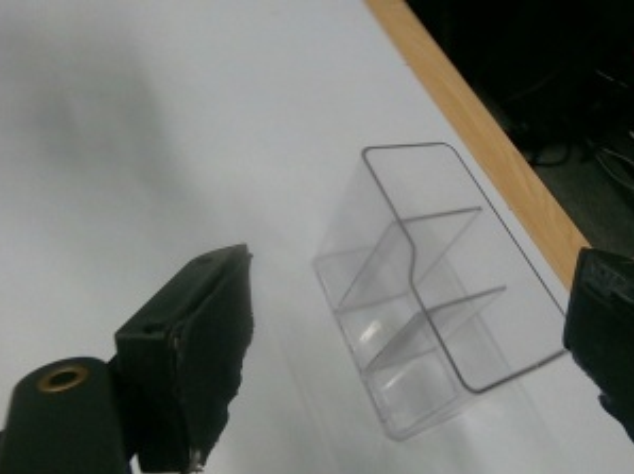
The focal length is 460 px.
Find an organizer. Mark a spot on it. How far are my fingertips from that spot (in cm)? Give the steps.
Where the fingertips would meet: at (399, 281), depth ~ 11.2 cm
Organizer: at (437, 292), depth ~ 26.4 cm
Ahead = object depth - fingertip depth = 26.4 - 11.2 = 15.2 cm
Right of the fingertips ~ 3.3 cm
Down from the fingertips ~ 1.5 cm
Distance = sqrt(ahead**2 + right**2 + down**2) = sqrt(15.2**2 + 3.3**2 + 1.5**2) = 15.6 cm
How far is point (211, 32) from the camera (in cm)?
40.7
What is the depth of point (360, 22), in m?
0.510
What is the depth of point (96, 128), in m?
0.308
